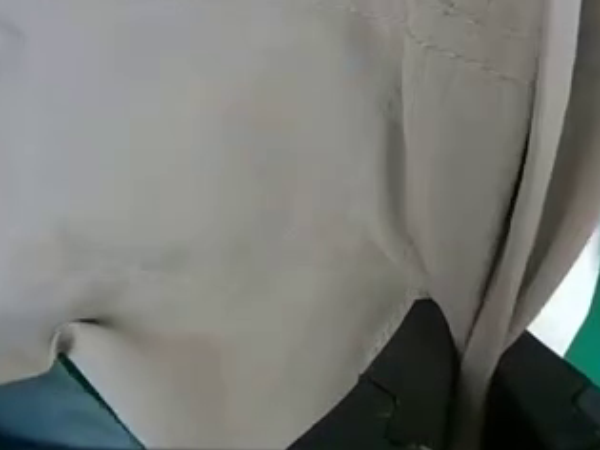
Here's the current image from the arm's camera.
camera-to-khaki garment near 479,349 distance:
8 centimeters
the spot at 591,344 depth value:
26 centimeters
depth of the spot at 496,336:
8 centimeters
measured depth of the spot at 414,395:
7 centimeters
